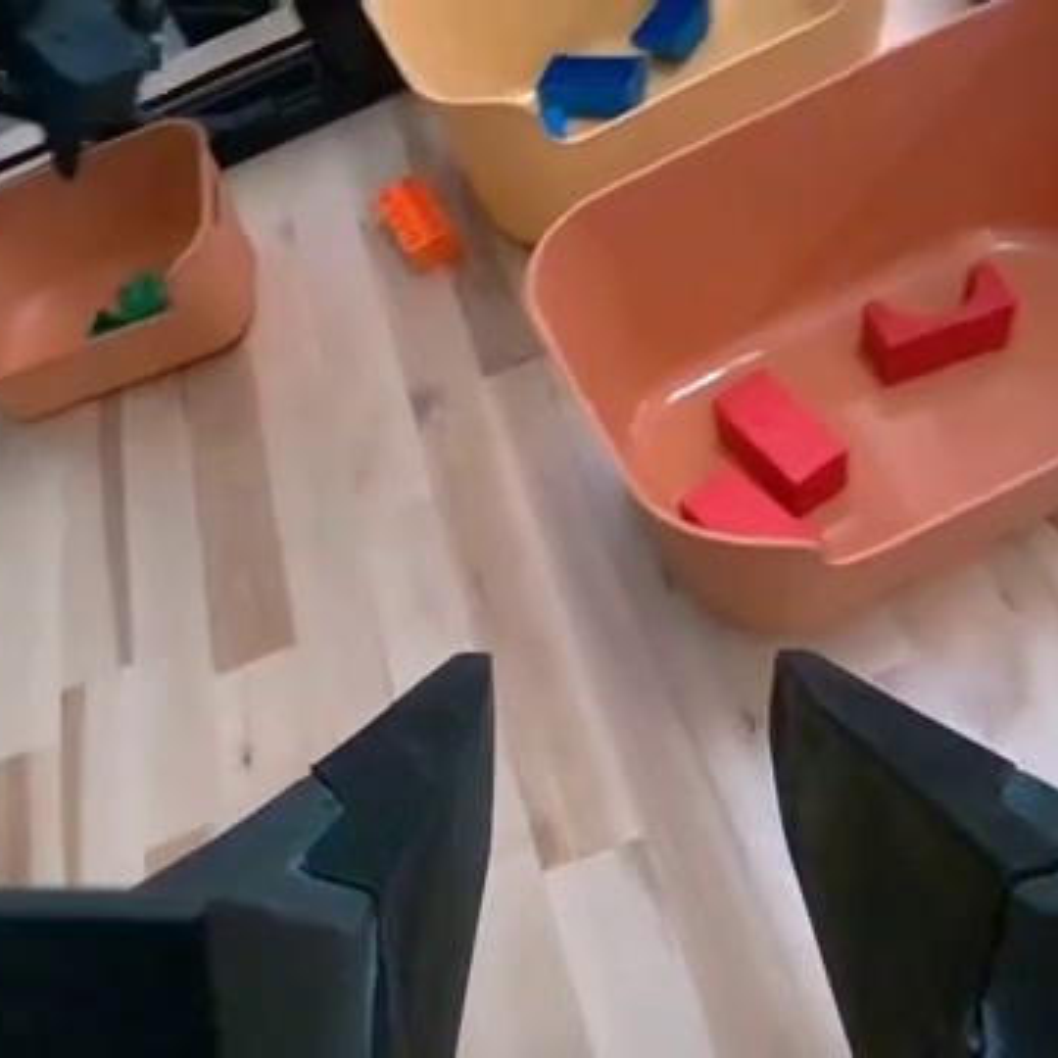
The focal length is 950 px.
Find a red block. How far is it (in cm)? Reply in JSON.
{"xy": [786, 445], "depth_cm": 41.6}
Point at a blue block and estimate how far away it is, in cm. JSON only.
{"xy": [589, 83], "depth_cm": 58.4}
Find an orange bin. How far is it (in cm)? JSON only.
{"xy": [974, 151], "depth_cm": 44.0}
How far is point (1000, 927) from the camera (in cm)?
6.2
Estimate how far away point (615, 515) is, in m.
0.460
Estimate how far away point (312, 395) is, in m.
0.554
